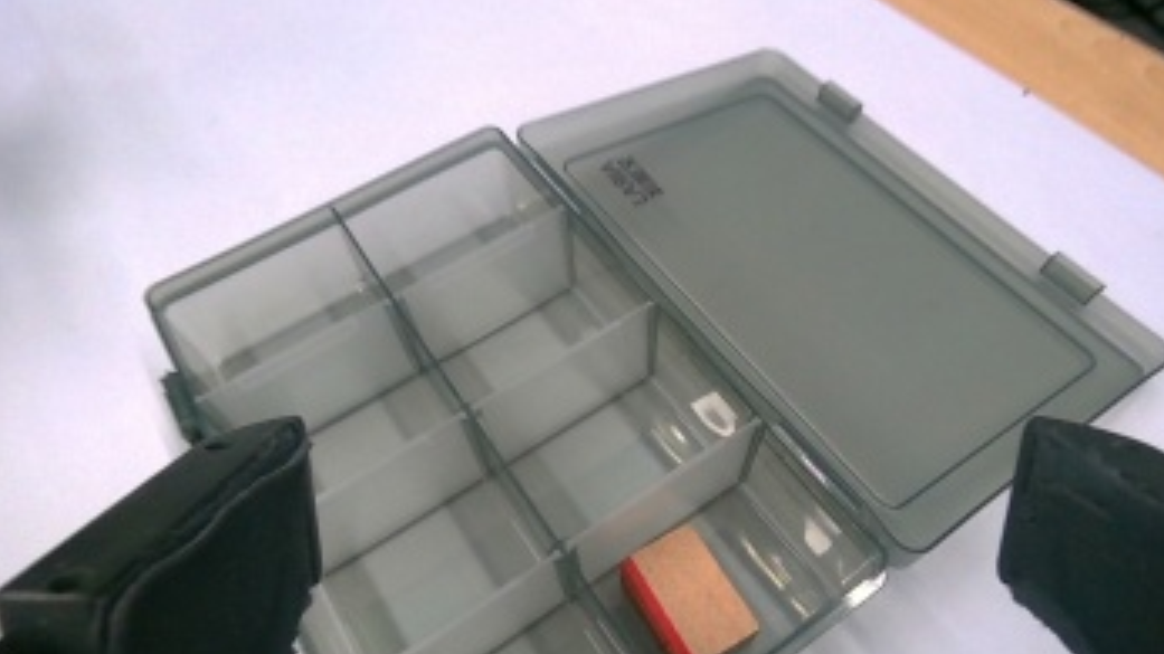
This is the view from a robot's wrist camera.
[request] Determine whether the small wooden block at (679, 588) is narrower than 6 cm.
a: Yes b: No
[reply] a
